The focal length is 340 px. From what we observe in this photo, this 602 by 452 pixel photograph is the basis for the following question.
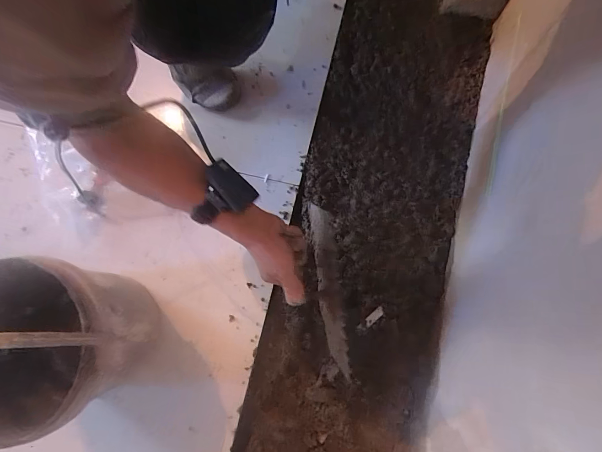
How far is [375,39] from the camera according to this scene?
67.7cm

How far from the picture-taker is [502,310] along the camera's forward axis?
377 mm

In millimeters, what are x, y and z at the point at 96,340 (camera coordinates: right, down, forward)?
(-255, 142, 429)

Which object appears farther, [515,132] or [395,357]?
[395,357]

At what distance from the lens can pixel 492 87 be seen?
589mm

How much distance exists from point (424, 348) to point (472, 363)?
0.660 ft

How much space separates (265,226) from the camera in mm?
486

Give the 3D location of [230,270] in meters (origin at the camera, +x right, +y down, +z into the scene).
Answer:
(-0.128, 0.081, 0.630)

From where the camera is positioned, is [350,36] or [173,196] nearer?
[173,196]

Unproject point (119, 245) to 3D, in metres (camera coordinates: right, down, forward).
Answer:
(-0.349, 0.037, 0.660)

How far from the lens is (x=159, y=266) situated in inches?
25.46

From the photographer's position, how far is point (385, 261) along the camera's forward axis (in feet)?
1.98

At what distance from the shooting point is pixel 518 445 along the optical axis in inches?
11.80

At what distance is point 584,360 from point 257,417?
0.50 m

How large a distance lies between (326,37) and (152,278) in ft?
1.89

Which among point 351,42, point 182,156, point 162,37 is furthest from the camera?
point 351,42

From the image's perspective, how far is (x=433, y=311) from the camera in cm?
59.5

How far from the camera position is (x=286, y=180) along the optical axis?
25.58 inches

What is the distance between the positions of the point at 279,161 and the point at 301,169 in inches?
1.76

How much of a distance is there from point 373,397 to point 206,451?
298 millimetres

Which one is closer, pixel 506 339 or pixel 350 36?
pixel 506 339

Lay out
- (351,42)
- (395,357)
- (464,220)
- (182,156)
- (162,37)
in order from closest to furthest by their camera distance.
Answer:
(162,37), (182,156), (464,220), (395,357), (351,42)

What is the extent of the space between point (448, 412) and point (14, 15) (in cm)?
56.1
